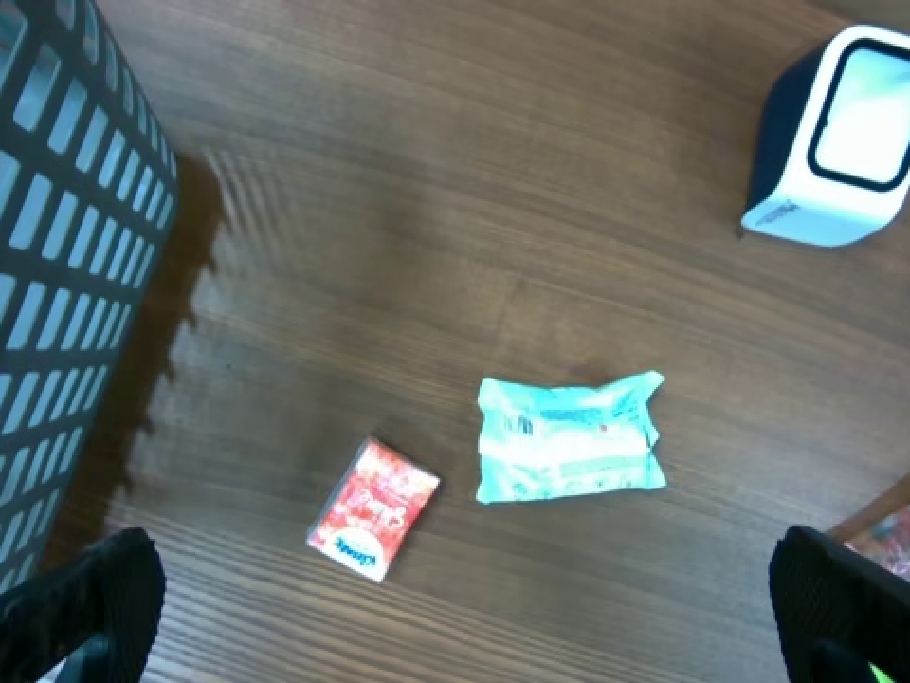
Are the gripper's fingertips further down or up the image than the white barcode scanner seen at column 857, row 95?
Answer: down
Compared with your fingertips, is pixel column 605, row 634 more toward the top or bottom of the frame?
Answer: bottom
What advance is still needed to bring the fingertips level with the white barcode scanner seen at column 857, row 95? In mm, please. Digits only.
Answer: 342
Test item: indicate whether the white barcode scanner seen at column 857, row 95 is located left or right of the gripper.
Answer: right
